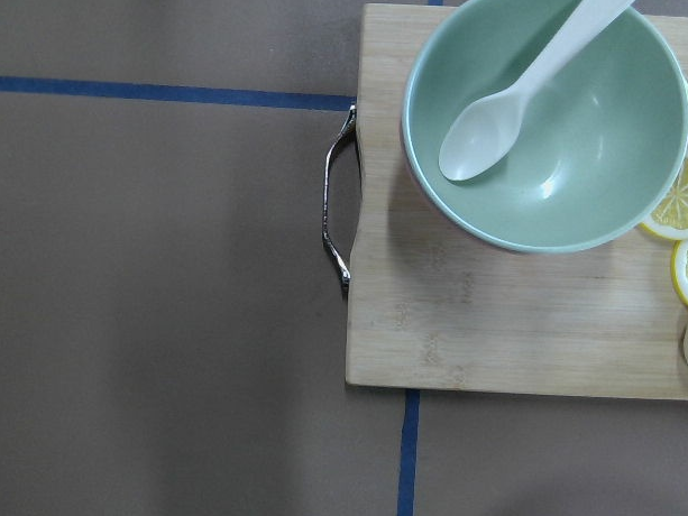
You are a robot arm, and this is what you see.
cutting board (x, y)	column 519, row 325
